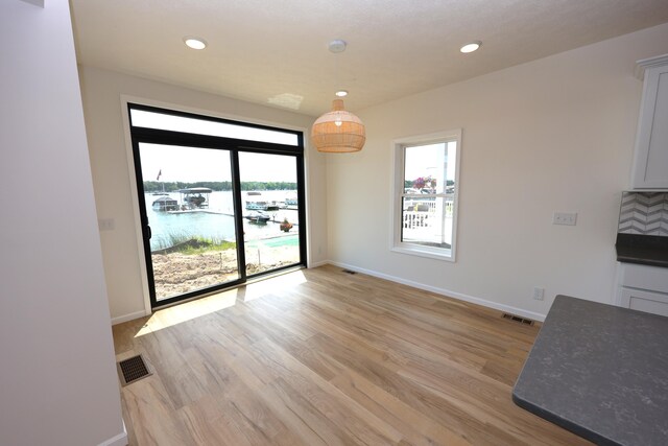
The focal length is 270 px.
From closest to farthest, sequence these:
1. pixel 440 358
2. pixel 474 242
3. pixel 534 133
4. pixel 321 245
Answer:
pixel 440 358, pixel 534 133, pixel 474 242, pixel 321 245

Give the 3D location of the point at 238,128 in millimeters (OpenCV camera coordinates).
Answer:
(-1383, -1360, 3842)

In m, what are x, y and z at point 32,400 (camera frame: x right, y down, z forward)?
(-1.52, 0.89, 1.34)

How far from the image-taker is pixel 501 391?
6.45ft

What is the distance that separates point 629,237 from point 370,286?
2813 millimetres

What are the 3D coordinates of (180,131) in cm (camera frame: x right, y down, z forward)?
(-193, -115, 332)

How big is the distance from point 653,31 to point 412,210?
274cm

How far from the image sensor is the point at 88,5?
1.84 m

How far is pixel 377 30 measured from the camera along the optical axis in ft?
7.09

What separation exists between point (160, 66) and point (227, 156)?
49.7 inches

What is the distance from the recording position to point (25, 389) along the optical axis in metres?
1.32

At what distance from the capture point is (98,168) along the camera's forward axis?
2807 mm

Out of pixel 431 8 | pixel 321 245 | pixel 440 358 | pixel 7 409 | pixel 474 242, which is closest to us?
pixel 7 409

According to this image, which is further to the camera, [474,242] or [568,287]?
[474,242]

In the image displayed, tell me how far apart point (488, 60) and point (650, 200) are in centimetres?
190

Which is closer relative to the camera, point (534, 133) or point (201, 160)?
point (534, 133)

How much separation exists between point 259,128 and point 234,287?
8.02 ft

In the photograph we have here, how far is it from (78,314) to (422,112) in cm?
391

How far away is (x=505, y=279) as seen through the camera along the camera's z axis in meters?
3.12

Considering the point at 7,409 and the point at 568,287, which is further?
the point at 568,287

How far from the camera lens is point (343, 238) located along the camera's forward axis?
16.2 ft

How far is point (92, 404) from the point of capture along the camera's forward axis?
4.94ft

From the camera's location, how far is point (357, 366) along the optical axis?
2.27 metres
